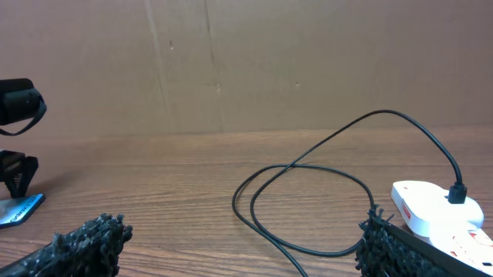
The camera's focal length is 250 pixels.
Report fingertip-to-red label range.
284 mm
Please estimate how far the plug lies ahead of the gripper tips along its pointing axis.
147 mm
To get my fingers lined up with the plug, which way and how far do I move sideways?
right by 228 mm
